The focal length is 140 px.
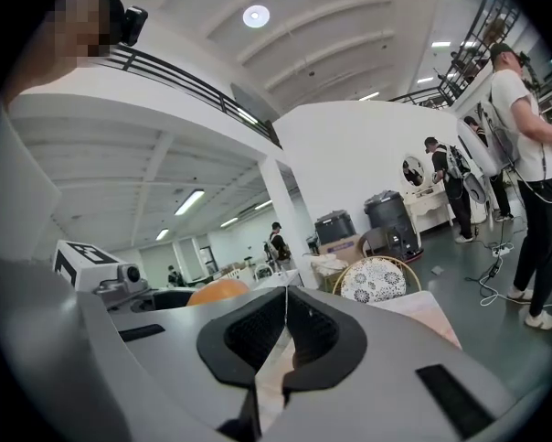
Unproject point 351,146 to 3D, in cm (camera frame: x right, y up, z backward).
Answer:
(146.4, 146.1, -229.6)

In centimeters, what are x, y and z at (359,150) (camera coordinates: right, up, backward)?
(160.3, 137.0, -223.5)

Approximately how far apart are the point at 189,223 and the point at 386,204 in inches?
211.88

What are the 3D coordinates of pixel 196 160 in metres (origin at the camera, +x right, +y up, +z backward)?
(-1.272, 0.959, -1.959)

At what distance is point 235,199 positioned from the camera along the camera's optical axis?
4331 mm

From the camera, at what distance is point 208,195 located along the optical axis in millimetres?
3319

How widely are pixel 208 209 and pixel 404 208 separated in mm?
4759

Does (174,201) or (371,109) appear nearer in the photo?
(371,109)

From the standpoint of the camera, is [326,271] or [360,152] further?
[360,152]

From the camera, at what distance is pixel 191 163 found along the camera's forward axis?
1.949 meters

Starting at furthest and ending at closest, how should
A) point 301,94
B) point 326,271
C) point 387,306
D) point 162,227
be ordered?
point 301,94
point 162,227
point 326,271
point 387,306

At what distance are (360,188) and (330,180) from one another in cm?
60.8

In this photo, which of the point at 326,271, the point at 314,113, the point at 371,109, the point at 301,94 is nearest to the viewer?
the point at 326,271

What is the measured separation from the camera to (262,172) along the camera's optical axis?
7.415 feet

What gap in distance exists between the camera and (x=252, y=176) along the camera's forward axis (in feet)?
9.621

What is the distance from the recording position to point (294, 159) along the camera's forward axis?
114.31 inches

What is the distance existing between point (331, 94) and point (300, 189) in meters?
5.052

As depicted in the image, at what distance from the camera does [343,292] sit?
0.784 metres

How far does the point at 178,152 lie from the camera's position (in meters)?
1.605

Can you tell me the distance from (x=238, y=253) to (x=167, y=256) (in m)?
2.704

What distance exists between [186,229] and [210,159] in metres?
3.468

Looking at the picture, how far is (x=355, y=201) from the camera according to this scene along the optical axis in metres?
2.401

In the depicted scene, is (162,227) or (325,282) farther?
(162,227)
